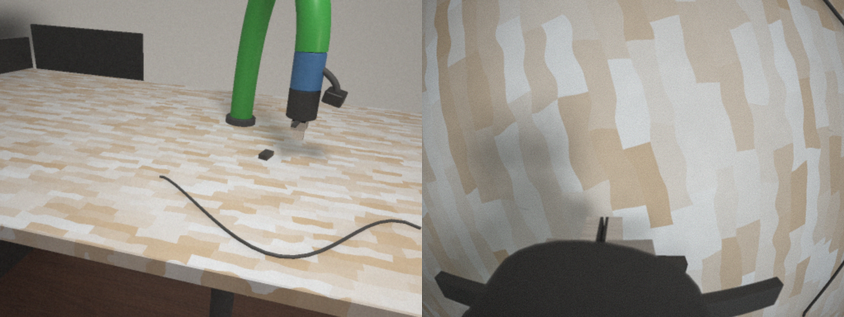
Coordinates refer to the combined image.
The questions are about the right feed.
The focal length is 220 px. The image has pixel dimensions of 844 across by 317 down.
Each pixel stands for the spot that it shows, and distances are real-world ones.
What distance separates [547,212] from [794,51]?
233 mm

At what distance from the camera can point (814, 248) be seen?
0.17 metres

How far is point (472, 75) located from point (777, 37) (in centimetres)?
24.1

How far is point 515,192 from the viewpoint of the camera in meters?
0.15

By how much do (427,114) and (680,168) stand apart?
22.4 centimetres

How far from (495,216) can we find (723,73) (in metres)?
0.21

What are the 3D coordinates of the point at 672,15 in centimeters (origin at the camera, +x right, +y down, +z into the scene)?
(2.7, -9.7, 12.7)

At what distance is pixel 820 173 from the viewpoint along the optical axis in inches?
5.94

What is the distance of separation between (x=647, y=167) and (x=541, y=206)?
0.273 feet

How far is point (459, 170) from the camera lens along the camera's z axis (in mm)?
147

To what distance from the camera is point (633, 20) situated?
128mm

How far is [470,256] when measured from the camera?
0.542 ft

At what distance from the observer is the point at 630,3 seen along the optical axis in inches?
4.93

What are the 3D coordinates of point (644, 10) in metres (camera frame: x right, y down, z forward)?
(0.008, -0.100, 0.126)

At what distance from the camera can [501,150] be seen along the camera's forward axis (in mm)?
144

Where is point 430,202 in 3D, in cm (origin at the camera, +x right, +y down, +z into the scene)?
(-20.4, 4.5, 15.4)

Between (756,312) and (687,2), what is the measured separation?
0.31 m

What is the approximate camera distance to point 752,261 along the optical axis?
0.17 m
